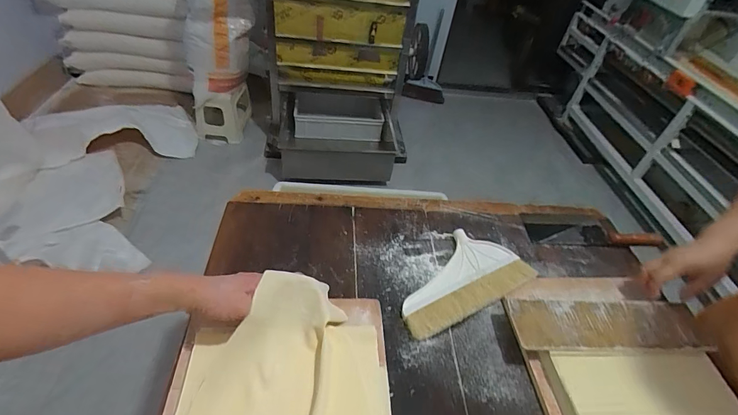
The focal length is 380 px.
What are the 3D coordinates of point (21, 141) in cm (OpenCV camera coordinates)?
(-140.8, -26.8, 151.8)

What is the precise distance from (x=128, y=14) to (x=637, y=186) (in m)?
3.26

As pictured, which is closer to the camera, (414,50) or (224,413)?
(224,413)

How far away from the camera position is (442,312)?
644 millimetres

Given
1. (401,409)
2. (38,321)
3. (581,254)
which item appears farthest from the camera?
(581,254)

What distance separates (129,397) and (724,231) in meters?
1.62

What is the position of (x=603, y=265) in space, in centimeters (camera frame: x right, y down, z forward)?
(49.9, 12.3, 80.0)

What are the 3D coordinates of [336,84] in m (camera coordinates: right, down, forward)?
(-0.174, -0.660, 2.015)

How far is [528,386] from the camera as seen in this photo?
58.8 centimetres

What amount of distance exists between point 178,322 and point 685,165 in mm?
2668

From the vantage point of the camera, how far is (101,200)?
163.9 cm

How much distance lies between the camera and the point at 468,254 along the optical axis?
0.75 meters

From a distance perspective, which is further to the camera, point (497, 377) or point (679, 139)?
point (679, 139)

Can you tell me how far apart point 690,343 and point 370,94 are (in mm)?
1785

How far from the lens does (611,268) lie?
791 mm

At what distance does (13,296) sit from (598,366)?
29.33 inches

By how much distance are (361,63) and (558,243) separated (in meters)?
1.47

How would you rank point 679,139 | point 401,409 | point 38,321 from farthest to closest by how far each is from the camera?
point 679,139 > point 401,409 > point 38,321

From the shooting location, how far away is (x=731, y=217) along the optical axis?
0.65 meters

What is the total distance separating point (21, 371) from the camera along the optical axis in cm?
118.9

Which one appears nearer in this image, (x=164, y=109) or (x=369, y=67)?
(x=369, y=67)

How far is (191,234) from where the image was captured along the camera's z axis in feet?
5.97

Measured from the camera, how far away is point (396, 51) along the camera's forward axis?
77.03 inches
